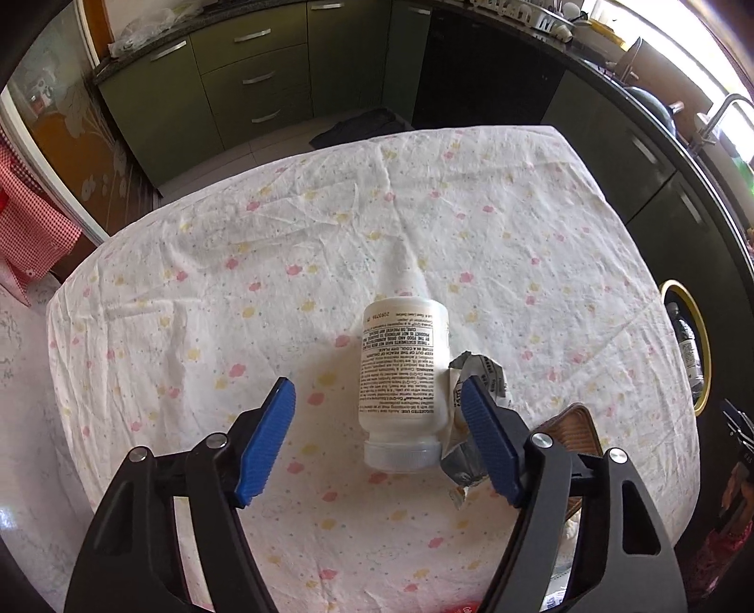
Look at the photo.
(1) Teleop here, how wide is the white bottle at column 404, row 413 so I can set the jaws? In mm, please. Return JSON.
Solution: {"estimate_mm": 43}
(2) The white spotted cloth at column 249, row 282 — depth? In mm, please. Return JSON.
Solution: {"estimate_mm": 188}
